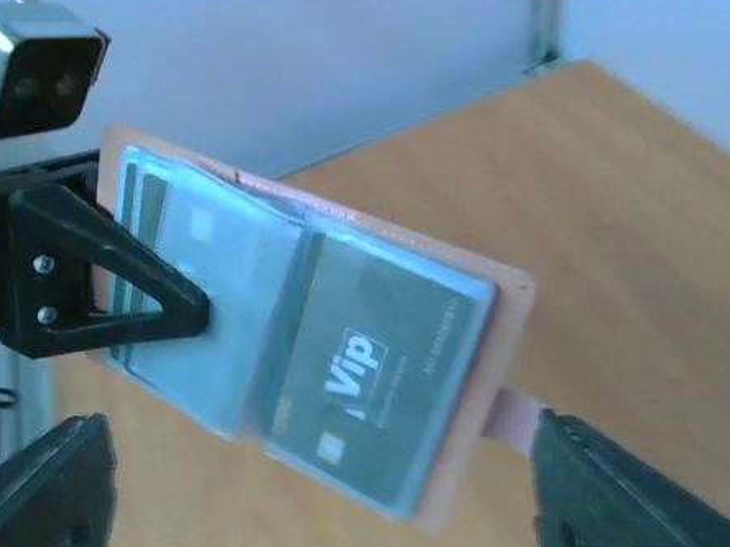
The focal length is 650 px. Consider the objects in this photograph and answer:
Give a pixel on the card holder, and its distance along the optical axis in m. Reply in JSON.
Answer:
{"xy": [298, 324], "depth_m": 0.220}

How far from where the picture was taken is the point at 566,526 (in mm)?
88

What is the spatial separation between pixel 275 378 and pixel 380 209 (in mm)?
469

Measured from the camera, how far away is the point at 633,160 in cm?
67.5

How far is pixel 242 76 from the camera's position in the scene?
2.353 ft

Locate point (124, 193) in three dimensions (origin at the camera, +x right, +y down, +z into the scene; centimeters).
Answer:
(-8.6, -2.9, 22.5)

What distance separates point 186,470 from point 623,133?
55.3 cm

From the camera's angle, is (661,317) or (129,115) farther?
(129,115)

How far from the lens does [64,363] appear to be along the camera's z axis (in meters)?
0.611

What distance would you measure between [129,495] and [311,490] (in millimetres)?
149

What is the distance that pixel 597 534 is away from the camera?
0.080 metres

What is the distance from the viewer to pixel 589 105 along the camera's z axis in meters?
0.743

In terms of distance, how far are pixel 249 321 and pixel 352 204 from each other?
48.7 centimetres

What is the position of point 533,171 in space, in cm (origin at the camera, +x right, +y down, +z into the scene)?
(17.6, -10.8, 68.6)

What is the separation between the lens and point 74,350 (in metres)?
0.237

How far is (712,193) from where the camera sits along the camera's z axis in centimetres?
63.0

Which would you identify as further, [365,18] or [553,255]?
[365,18]
